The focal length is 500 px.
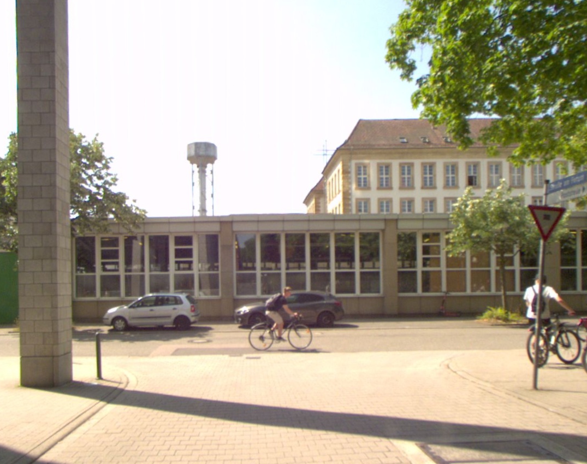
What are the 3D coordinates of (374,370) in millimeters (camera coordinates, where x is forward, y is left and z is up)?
(10770, -1764, -3029)

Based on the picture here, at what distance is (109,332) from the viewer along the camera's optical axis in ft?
62.6

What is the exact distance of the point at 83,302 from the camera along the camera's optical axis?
74.0 ft

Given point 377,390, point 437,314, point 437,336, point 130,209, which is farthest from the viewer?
point 437,314

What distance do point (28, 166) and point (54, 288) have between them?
2012 mm

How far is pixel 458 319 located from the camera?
23.6m

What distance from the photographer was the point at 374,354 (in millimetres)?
13422

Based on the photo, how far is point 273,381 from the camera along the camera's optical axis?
9.45 metres

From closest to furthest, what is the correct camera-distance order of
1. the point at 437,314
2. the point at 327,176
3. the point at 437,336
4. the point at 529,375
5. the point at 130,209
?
the point at 529,375
the point at 437,336
the point at 130,209
the point at 437,314
the point at 327,176

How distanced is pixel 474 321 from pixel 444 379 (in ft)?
47.5

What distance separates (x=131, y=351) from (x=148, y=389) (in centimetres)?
609

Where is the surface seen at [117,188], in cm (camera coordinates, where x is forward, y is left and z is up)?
(2130, 768, 188)

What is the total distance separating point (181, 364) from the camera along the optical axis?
11636 mm

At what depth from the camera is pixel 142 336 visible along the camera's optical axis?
1791 centimetres

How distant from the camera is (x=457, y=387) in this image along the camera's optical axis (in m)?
8.51

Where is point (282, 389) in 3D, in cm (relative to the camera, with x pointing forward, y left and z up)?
(853, 21, -277)

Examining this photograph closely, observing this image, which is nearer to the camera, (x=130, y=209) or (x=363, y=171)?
(x=130, y=209)

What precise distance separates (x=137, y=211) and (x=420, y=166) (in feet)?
165

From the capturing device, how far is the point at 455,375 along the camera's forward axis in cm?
973

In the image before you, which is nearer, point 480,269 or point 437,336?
point 437,336

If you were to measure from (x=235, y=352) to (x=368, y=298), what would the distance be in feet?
37.5

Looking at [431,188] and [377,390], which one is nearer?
[377,390]

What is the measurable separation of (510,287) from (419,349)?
40.8 feet
